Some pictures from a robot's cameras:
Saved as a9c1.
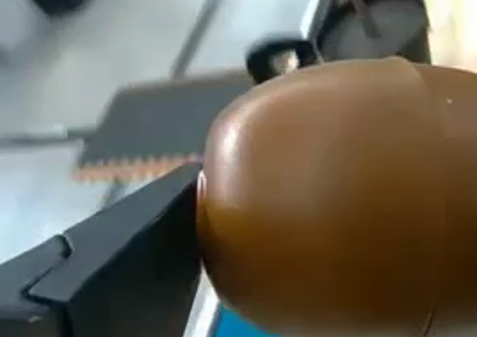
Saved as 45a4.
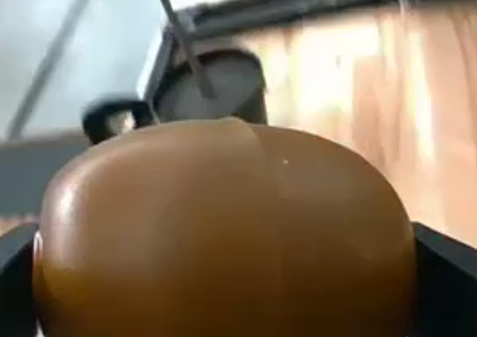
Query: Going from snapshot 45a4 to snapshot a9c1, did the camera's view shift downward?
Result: yes
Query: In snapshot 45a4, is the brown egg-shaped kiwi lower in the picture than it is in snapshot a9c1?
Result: yes
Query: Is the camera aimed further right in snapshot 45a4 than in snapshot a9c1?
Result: yes
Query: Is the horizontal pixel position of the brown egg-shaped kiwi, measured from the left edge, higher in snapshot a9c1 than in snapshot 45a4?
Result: yes
